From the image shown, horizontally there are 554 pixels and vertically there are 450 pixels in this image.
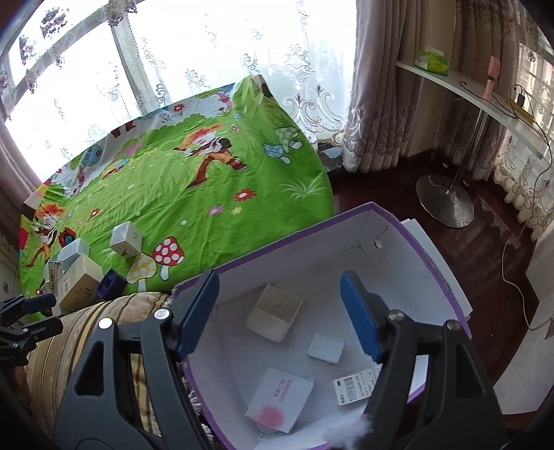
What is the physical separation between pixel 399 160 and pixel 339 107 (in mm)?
506

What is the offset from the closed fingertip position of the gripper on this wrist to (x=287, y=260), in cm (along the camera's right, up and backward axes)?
(0.9, -2.7, -16.8)

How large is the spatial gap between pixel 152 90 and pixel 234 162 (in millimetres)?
535

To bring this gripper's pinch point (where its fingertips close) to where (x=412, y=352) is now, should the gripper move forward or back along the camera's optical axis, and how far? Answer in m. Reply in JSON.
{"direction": "back", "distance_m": 0.079}

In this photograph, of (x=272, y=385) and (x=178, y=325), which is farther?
(x=272, y=385)

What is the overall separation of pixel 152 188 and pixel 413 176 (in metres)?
1.344

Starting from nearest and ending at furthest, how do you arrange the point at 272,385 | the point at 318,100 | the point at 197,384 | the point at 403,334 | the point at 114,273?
the point at 403,334 < the point at 197,384 < the point at 272,385 < the point at 114,273 < the point at 318,100

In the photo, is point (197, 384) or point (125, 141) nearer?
point (197, 384)

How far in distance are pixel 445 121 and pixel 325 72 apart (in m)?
0.910

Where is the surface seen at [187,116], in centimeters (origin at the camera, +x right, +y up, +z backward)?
(-29.5, 31.4, -58.1)

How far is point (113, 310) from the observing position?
0.587 ft

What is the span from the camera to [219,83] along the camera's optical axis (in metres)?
0.642

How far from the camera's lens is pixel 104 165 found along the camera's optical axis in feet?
1.752

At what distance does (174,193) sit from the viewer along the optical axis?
0.365m

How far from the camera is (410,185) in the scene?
1.087 metres

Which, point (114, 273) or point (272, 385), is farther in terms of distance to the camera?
point (114, 273)

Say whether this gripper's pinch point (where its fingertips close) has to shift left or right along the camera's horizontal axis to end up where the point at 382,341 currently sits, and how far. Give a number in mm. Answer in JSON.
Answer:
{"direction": "right", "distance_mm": 37}

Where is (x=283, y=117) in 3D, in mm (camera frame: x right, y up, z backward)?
(6, 182, -368)

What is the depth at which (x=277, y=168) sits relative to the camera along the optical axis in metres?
0.348

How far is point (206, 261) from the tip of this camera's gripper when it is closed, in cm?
16.9

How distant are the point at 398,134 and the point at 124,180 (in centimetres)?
116.7

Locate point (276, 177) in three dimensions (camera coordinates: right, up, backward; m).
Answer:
(-0.006, 0.061, -0.338)

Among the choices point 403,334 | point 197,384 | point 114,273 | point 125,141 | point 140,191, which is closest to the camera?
point 403,334

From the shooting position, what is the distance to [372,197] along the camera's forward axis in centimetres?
107.0

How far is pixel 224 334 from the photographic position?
28.6 cm

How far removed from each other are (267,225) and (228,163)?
0.177m

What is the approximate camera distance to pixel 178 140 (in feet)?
1.684
